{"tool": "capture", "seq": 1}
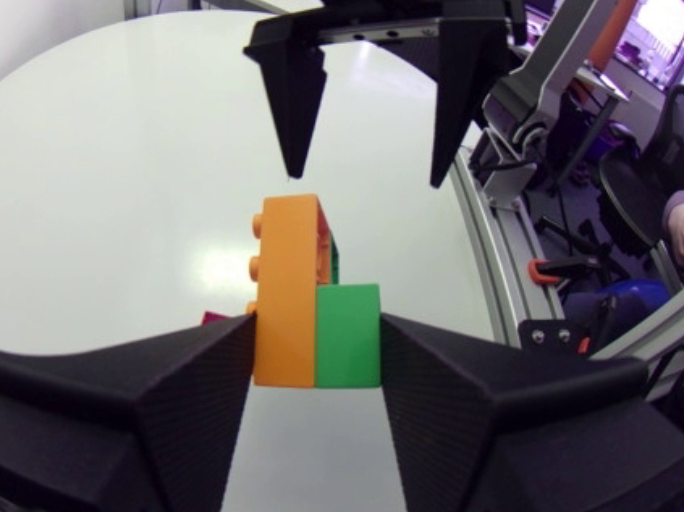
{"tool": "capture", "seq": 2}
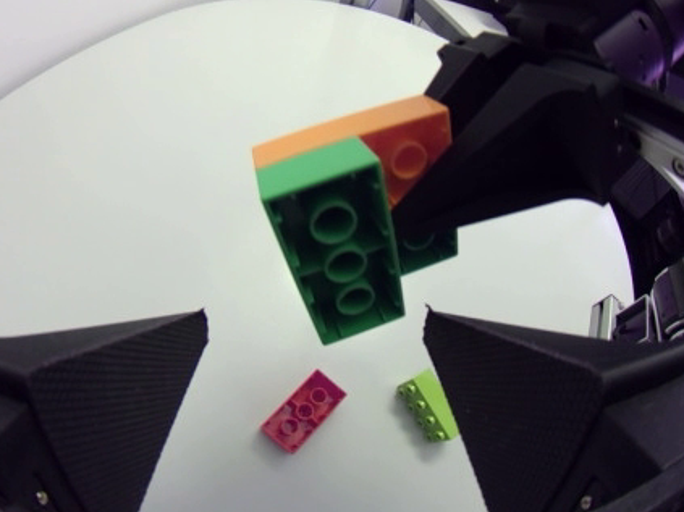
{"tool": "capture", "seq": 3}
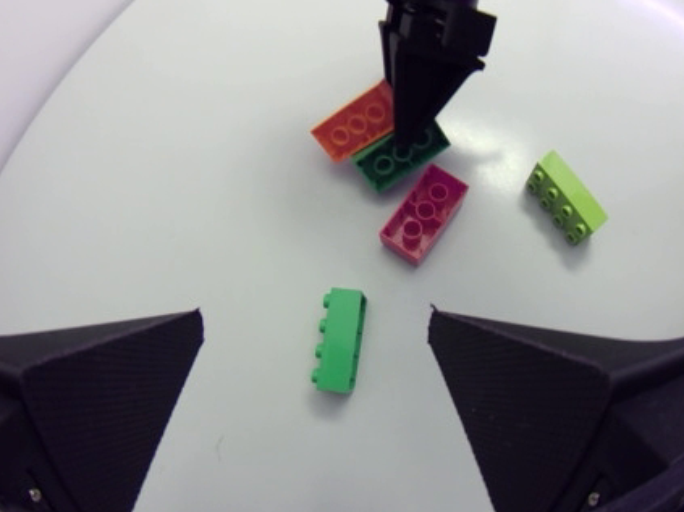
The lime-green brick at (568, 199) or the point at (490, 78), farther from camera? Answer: the point at (490, 78)
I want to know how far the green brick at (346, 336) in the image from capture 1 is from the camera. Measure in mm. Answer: 100 millimeters
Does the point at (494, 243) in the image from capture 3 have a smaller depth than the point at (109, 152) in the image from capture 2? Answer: yes
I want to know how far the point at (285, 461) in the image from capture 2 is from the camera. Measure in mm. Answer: 250 millimeters
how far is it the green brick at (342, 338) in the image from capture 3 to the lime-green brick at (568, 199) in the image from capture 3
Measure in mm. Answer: 174 millimeters
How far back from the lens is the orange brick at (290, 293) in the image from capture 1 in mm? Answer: 107 millimeters
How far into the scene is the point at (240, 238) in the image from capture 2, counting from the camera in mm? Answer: 338 millimeters
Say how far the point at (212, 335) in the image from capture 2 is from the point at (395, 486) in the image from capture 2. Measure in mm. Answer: 198 millimeters
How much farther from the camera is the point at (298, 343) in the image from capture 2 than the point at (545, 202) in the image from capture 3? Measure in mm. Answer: 63 millimeters
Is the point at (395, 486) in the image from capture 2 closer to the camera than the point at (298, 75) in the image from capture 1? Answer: no
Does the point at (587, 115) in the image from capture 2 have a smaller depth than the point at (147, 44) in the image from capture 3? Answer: yes
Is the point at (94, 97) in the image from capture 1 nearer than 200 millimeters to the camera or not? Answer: no
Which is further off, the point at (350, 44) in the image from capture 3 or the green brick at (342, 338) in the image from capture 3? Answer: the point at (350, 44) in the image from capture 3
